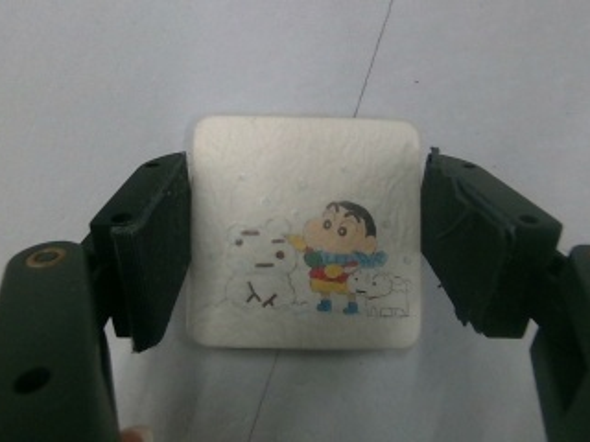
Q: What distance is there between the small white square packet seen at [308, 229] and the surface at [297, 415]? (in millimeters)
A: 49 millimeters.
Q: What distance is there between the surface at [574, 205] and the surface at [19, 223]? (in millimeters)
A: 146 millimeters.
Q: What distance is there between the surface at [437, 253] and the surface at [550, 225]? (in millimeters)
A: 25 millimeters.
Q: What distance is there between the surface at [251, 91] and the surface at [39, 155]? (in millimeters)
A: 59 millimeters.
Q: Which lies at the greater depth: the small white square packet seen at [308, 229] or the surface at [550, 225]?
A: The small white square packet seen at [308, 229].
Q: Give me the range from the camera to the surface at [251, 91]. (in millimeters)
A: 106 millimeters.
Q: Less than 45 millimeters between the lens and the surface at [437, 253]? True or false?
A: False.
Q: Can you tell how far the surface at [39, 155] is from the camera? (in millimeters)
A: 102 millimeters.
